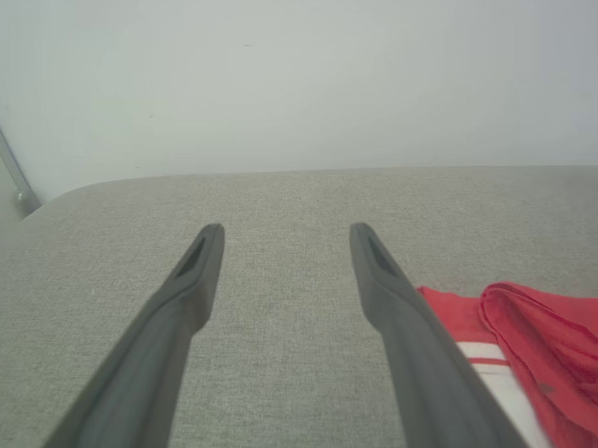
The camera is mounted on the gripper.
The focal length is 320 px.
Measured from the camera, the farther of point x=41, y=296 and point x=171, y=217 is point x=171, y=217.
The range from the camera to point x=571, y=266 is 27.1 centimeters.
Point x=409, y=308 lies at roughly 7.3 centimeters from the camera.
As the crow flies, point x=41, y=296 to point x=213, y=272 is 28.1 centimeters.
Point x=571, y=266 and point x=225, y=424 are 30.1 centimeters apart.
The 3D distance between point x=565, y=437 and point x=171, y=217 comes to 37.3 centimeters.
